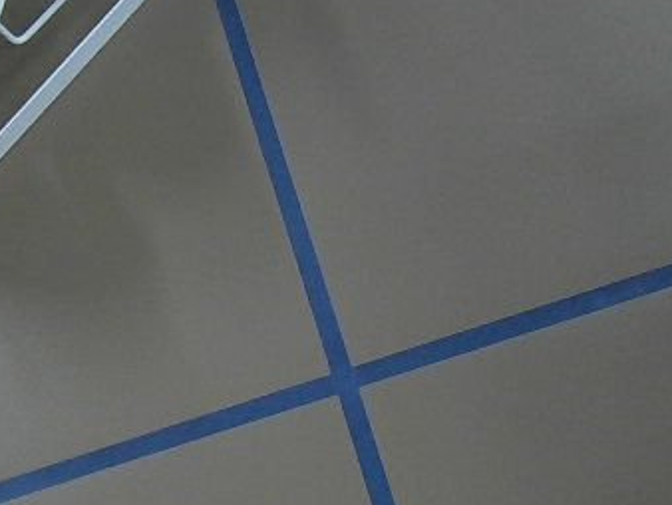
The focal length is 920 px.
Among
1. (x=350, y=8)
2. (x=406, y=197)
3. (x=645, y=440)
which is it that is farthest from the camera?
(x=350, y=8)

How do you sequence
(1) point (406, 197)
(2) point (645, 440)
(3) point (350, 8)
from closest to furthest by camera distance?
(2) point (645, 440), (1) point (406, 197), (3) point (350, 8)

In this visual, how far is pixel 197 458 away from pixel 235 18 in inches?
8.72

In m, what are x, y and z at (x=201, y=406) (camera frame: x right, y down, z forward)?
(-0.062, 0.072, 0.424)

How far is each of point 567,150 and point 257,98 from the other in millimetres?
151

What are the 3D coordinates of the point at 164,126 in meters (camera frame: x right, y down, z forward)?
(-0.086, -0.063, 0.466)

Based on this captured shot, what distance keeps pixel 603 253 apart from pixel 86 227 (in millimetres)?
246

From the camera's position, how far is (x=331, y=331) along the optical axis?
42.8 cm

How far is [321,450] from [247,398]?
0.042 metres

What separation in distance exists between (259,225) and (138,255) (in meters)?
0.061

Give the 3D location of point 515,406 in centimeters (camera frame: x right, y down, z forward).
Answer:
(8.0, 6.9, 41.1)

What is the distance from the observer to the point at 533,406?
1.346ft

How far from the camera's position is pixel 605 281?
0.423 m

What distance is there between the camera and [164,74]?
18.66 inches

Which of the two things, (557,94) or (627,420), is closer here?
(627,420)

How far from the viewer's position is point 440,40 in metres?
0.465

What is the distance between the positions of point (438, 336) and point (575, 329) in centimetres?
6.1

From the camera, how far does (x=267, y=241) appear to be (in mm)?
444

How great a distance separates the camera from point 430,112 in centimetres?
45.5

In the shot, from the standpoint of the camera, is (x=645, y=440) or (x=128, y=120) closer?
(x=645, y=440)

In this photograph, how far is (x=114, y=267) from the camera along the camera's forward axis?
17.61 inches

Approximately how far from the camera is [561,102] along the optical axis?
45.0 cm
